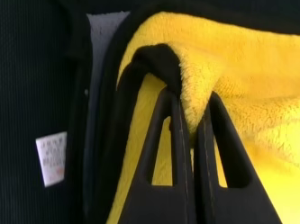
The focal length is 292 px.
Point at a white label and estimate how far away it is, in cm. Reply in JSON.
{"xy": [52, 158], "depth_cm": 15.2}
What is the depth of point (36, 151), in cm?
15.0
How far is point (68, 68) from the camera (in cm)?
16.1
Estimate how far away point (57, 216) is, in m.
0.151
